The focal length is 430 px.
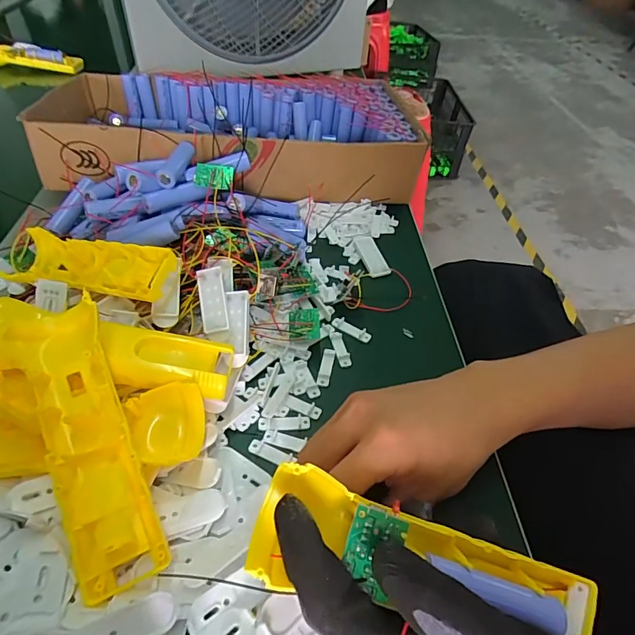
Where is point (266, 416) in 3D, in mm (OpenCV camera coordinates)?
(-37, 71, 309)

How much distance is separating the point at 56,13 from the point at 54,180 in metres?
1.977

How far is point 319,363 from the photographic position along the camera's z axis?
0.352 meters

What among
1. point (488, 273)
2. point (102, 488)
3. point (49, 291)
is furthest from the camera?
point (488, 273)

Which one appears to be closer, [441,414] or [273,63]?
[441,414]

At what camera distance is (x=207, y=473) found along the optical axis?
0.874ft

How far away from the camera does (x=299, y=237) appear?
441 mm

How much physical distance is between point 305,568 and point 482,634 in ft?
0.227

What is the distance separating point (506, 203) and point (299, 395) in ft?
6.188

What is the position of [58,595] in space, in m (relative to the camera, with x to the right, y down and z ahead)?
(-0.124, 0.133, 0.205)

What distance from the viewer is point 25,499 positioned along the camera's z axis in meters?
0.239

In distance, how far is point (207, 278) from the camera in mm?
334

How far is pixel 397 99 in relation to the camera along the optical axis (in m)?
0.548

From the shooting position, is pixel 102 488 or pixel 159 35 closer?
pixel 102 488

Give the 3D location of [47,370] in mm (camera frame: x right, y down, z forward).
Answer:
(-157, 31, 250)

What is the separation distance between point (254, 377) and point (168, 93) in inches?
17.09

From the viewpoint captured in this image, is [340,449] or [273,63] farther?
[273,63]

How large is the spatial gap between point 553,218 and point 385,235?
169.0 centimetres

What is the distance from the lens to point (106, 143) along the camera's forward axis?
42.2 centimetres

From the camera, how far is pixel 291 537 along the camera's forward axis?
0.591 ft

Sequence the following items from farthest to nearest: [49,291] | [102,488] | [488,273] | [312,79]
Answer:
[312,79]
[488,273]
[49,291]
[102,488]

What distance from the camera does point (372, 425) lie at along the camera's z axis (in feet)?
0.761

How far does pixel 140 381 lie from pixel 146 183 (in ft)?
0.646
